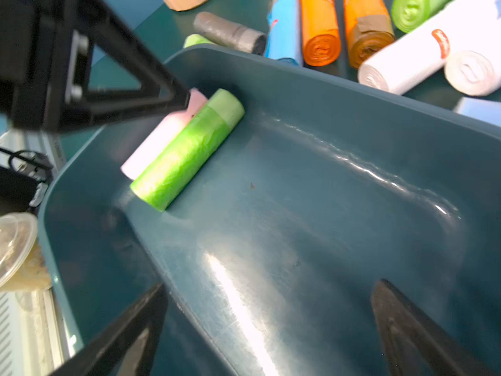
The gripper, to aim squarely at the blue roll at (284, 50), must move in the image up.
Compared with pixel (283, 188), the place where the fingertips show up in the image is lower.
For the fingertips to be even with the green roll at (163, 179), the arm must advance 14.2 centimeters.
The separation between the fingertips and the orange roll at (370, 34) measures 26.1 centimeters.
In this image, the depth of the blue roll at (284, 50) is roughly 25.7 centimeters.
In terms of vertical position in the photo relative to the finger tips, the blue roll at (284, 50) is further up.
